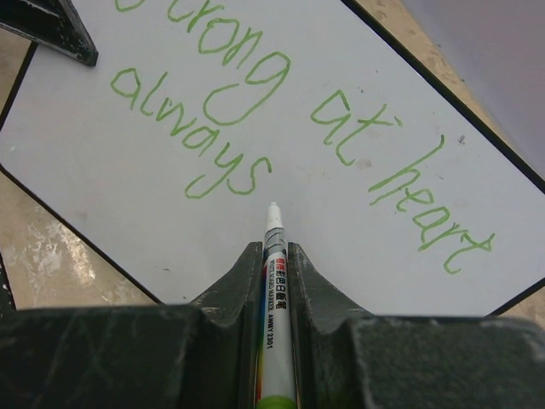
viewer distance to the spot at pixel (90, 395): 2.9 centimetres.
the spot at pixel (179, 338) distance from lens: 3.4 centimetres.
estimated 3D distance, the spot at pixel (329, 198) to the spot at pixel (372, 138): 5.4 centimetres.
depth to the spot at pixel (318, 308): 7.9 centimetres.
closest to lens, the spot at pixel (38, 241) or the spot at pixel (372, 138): The spot at pixel (372, 138).
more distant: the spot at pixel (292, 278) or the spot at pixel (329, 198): The spot at pixel (329, 198).
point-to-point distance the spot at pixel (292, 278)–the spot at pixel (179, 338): 7.2 centimetres.
